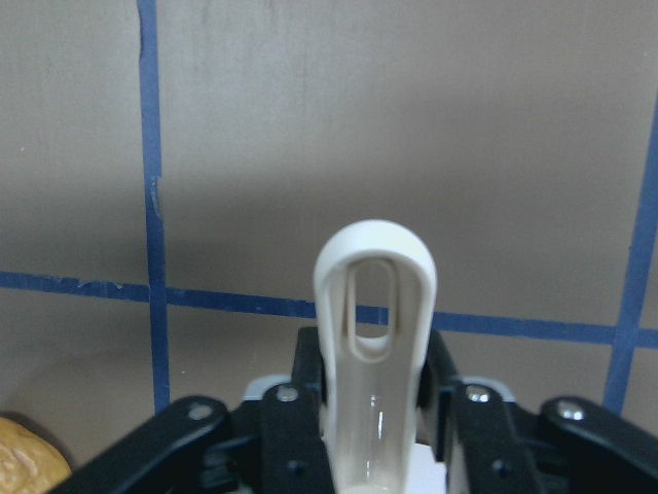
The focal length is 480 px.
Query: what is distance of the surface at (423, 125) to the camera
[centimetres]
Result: 23.4 cm
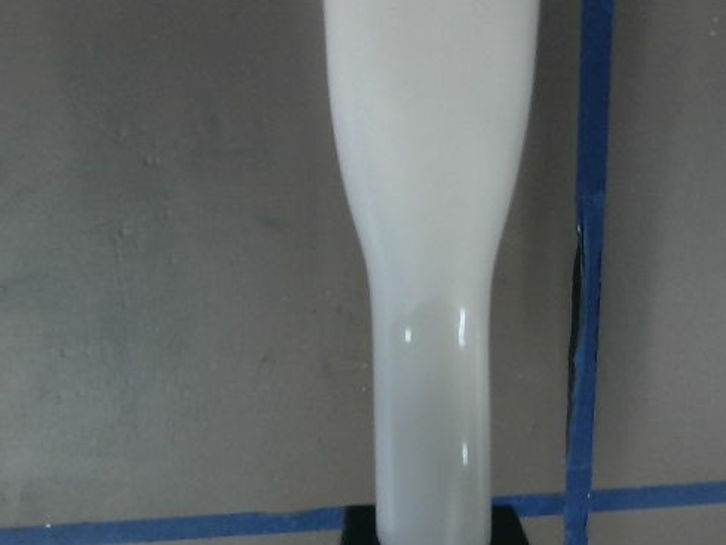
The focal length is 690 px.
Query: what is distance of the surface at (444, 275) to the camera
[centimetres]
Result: 11.8 cm
